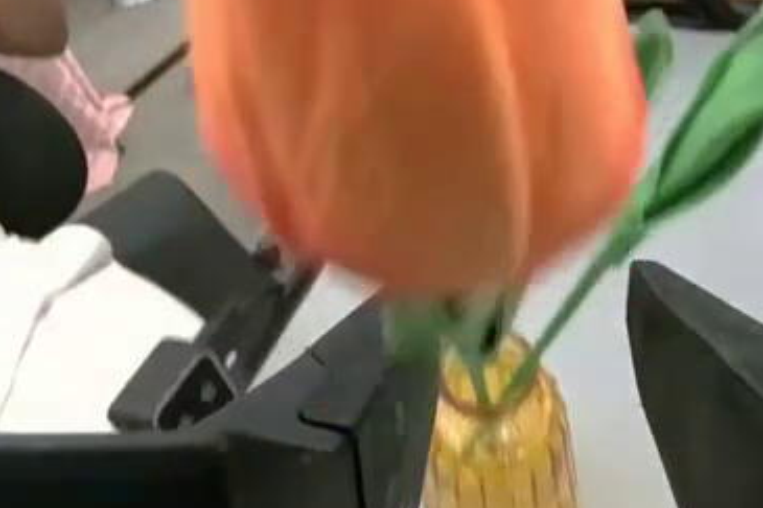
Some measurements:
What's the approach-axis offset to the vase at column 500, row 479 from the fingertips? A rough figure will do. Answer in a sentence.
Looking down the gripper's axis, the fingertips are behind the vase at column 500, row 479 by 8 centimeters.
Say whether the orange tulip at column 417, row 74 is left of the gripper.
Yes.
